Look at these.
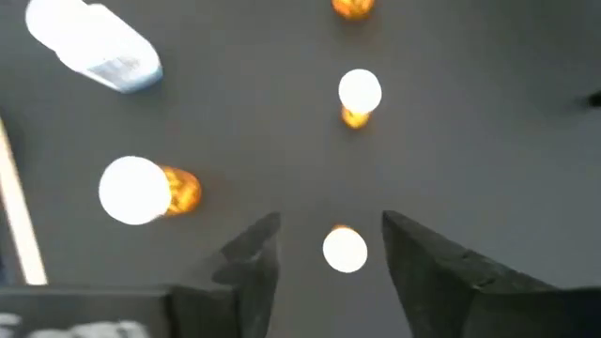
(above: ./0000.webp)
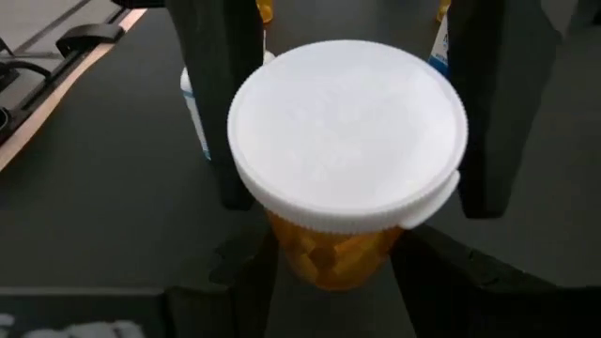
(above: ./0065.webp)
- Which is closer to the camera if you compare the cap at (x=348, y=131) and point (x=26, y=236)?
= cap at (x=348, y=131)
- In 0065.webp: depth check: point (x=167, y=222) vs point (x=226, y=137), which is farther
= point (x=167, y=222)
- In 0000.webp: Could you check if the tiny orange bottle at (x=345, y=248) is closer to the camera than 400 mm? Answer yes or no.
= Yes
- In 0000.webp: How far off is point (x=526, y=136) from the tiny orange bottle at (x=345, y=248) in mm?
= 178
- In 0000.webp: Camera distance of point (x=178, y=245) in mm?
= 272
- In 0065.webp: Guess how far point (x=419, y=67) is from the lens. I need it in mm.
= 69
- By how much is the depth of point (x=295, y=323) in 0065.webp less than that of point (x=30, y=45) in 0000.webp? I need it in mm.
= 166
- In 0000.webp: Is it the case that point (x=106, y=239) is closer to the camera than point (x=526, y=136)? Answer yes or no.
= No
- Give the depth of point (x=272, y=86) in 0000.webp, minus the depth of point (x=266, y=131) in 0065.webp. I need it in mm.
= 213
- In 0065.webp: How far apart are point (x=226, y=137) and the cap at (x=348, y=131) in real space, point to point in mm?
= 36
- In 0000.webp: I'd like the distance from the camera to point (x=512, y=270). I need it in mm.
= 63
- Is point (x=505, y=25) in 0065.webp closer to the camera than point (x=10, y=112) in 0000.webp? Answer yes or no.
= Yes
